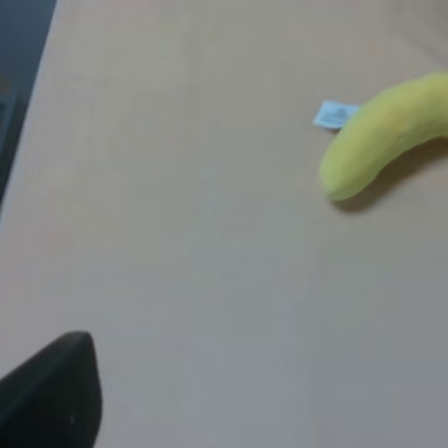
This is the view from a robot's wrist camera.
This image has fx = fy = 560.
How far is the small white tag beyond where the jaws currently end, along the gripper axis?
(1) 32.3 cm
(2) 48.1 cm
(1) 32.3 cm
How far is the banana beyond where the jaws currently end, along the gripper axis?
(1) 56.4 cm
(2) 116.4 cm
(3) 240.1 cm
(4) 27.4 cm
(4) 27.4 cm
How much left-right adjustment before the fingers are lined up with the small white tag?
(1) right: 3.6 cm
(2) left: 3.6 cm
(1) right: 3.6 cm
